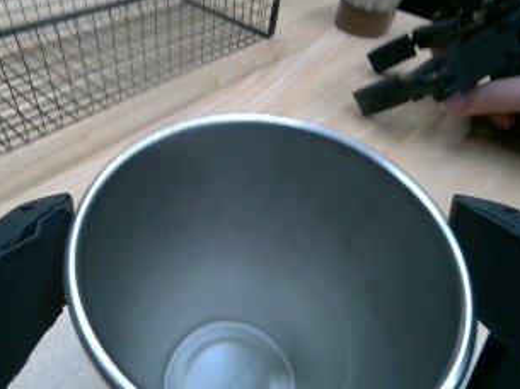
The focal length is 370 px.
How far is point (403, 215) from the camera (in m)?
0.097
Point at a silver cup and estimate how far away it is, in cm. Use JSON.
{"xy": [265, 265], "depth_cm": 14.3}
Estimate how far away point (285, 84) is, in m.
0.346
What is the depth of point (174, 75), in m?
0.341
